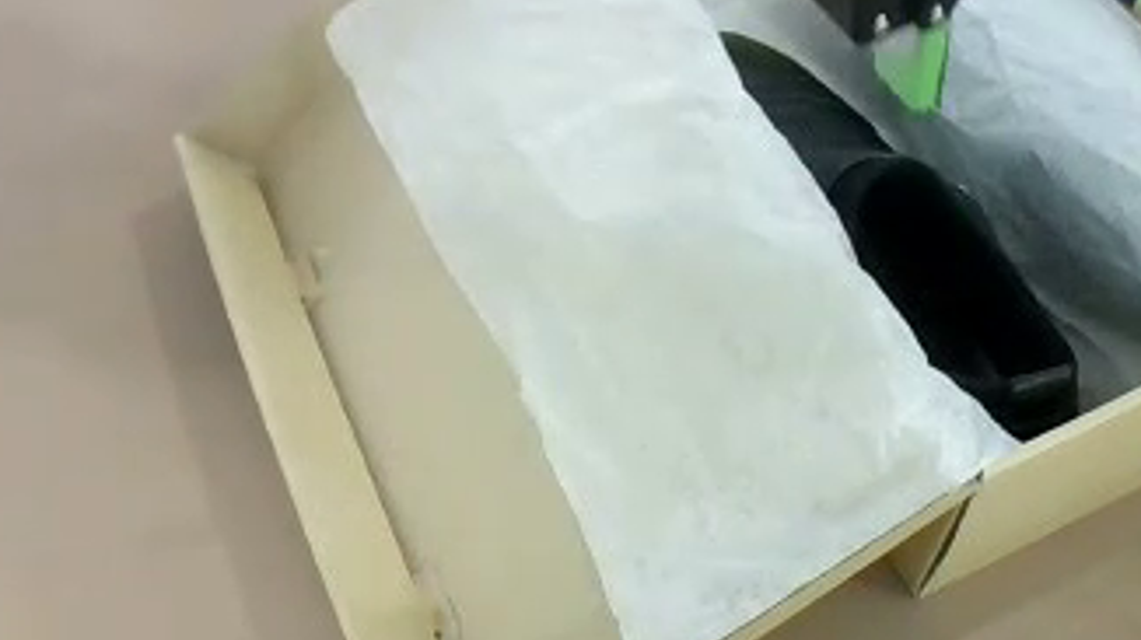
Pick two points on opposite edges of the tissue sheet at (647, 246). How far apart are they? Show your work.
Physical span ≈ 13.3 cm
Endpoints: (500, 349), (788, 149)
Apparent span = sqrt((788 - 500)^2 + (349 - 149)^2) = 351 px
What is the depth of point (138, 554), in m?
0.491
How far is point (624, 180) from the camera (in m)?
0.462
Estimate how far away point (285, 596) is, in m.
0.487
